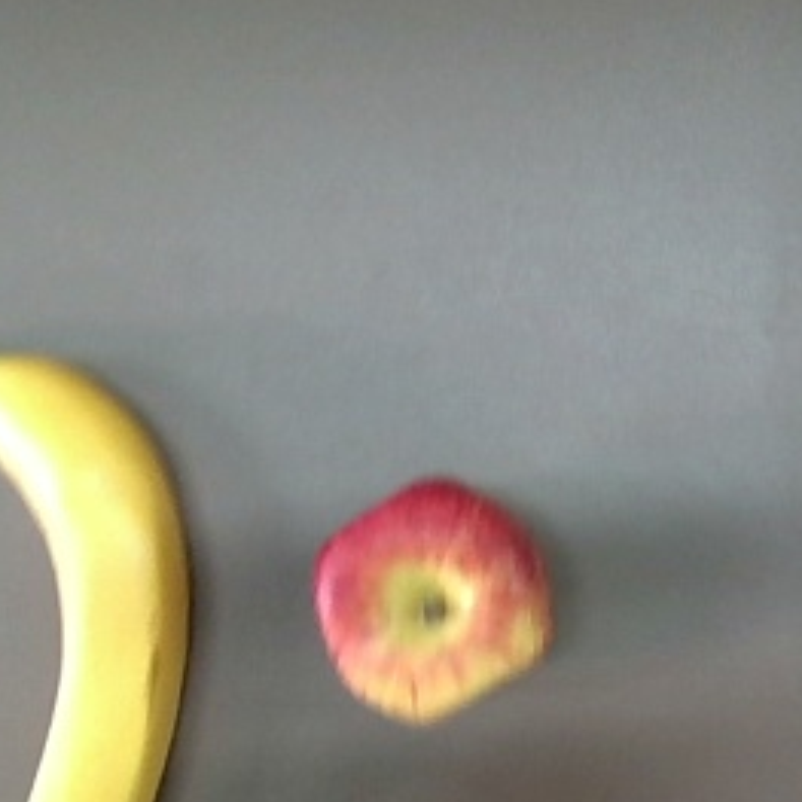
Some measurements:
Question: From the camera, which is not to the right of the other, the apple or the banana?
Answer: the banana

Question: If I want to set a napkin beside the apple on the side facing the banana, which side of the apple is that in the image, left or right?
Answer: left

